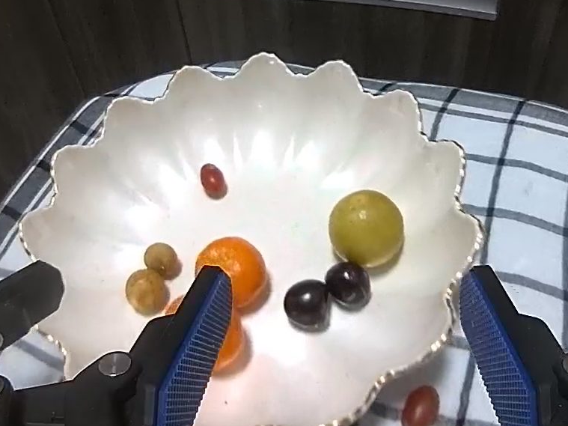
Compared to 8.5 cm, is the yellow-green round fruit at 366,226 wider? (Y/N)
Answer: N.
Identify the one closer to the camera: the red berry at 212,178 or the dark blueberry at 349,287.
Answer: The dark blueberry.
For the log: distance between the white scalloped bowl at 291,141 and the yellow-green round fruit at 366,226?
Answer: 12.0 cm.
